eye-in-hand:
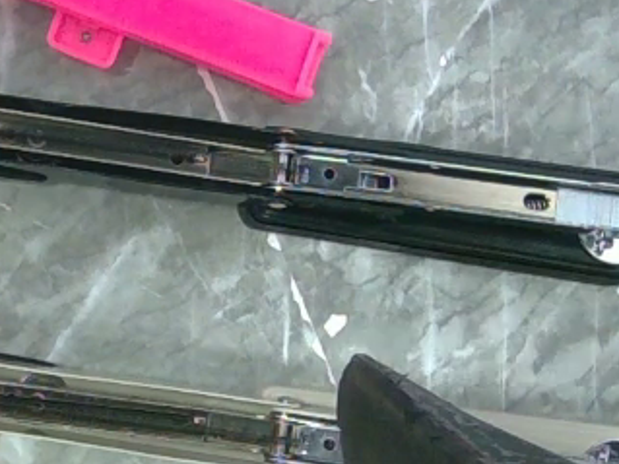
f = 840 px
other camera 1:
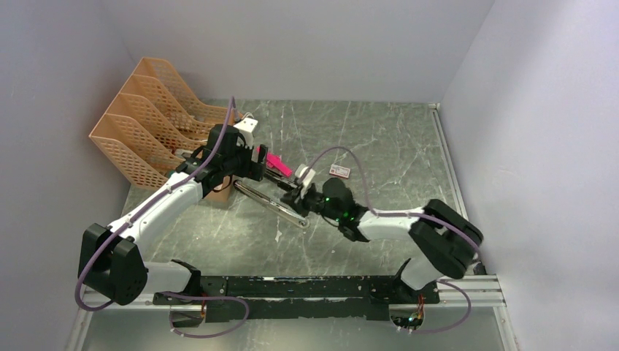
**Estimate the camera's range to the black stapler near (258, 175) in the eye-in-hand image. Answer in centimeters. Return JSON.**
{"estimate_cm": 28.2}

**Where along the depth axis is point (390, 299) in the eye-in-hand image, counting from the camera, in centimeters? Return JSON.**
{"estimate_cm": 31.9}

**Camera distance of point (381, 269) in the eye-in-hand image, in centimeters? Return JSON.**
{"estimate_cm": 31.9}

